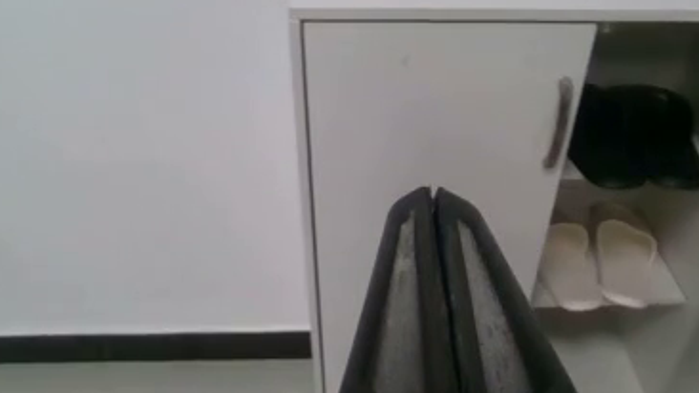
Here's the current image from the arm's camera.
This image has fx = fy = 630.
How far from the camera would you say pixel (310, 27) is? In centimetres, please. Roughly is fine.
44
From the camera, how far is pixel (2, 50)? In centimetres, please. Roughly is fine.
72
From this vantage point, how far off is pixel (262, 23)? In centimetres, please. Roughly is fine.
70
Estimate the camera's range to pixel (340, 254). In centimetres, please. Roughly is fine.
57
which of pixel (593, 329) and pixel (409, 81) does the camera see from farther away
pixel (593, 329)
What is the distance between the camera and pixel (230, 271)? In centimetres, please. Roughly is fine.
92
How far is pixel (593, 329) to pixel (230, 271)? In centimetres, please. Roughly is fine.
54
